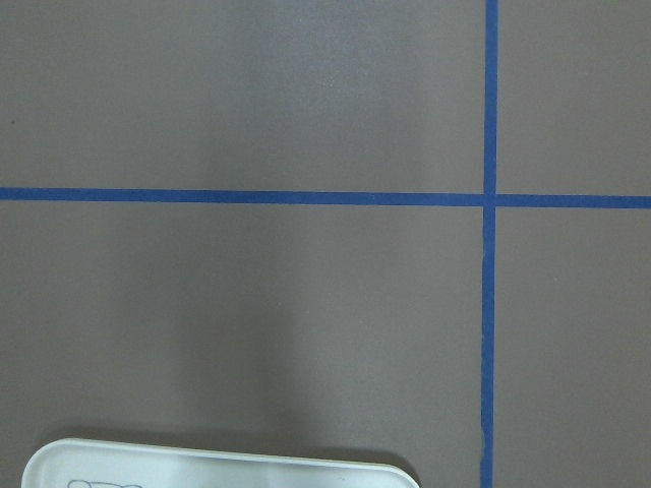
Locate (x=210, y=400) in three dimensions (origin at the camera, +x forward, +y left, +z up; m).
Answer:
(0.372, 0.092, -0.125)

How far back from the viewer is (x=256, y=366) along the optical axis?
1.223 ft

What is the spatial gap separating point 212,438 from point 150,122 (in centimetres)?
25.6

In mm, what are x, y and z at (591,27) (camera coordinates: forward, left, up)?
(377, -214, 173)

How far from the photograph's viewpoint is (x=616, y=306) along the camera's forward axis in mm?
375

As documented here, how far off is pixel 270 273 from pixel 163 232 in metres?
0.091

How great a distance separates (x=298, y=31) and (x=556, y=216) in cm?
25.4

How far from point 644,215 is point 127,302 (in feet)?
1.376

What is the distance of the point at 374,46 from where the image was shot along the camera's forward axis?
37.6 centimetres

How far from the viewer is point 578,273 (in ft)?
1.230

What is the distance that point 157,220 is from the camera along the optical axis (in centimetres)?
37.4

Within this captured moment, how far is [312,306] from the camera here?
0.374m

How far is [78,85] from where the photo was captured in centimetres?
37.4

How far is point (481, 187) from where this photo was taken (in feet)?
1.231

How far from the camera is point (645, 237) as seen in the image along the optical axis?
1.232 ft

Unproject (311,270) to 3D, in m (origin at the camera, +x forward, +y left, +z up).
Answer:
(0.374, 0.011, -0.023)

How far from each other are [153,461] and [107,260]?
0.162 metres

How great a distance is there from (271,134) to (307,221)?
0.075 m
